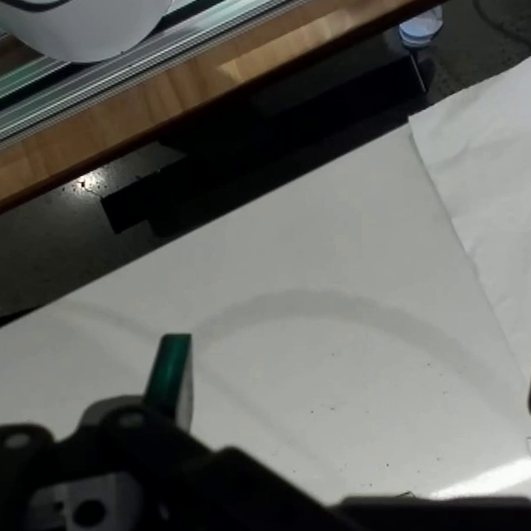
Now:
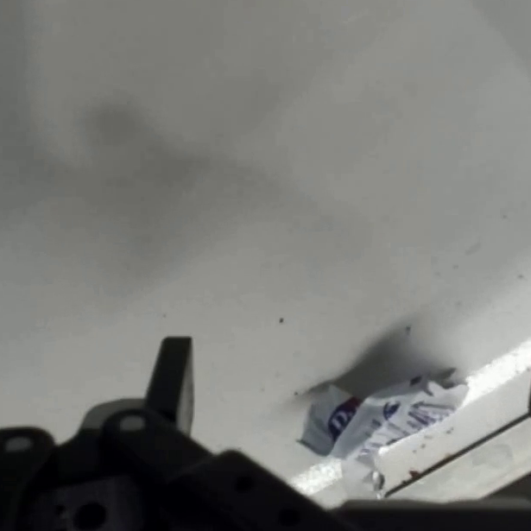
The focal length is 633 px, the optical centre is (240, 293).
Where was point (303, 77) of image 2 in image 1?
[209, 368]
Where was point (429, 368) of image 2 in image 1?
hidden
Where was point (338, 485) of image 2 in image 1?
out of view
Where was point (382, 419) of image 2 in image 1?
hidden
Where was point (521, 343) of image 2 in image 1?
hidden
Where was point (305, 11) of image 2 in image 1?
[213, 342]
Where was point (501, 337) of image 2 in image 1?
hidden
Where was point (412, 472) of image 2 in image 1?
out of view
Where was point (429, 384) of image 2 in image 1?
hidden
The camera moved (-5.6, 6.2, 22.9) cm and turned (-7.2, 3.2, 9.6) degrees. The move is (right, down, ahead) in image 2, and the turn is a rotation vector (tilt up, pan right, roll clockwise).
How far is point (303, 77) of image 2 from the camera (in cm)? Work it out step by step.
Same point in image 1: (209, 368)
Lens distortion: small
Corrected for the turn = (209, 368) rotated by (7.2, -3.2, -9.6) degrees = (180, 296)
Parallax in y = 296 − 77 = 219 px
Pixels from centre = 296 − 293 = 3 px
Depth = (focal length × move down − pixels from centre × move ahead) / parallax = (633 × 6.2 − 3 × 22.9) / 219 = (3924.6 − 68.7) / 219 = 3855.9 / 219 = 17.6 cm
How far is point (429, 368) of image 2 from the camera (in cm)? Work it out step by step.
Same point in image 1: hidden, so can't triangulate
Depth ≈ 19.4 cm
